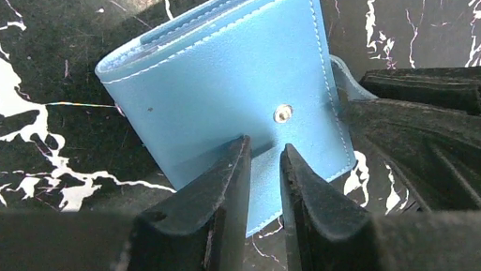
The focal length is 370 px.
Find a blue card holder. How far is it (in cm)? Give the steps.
Location: (235, 67)
Opposite edges: (156, 160), (327, 47)
Apparent size = sqrt((327 - 156)**2 + (160 - 47)**2) = 205 px
Actual size ~ 7.6 cm
Distance = focal length * actual size / apparent size = 370 * 7.6 / 205 = 13.7 cm
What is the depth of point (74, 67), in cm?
11.8
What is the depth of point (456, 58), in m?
0.24
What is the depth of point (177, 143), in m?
0.13
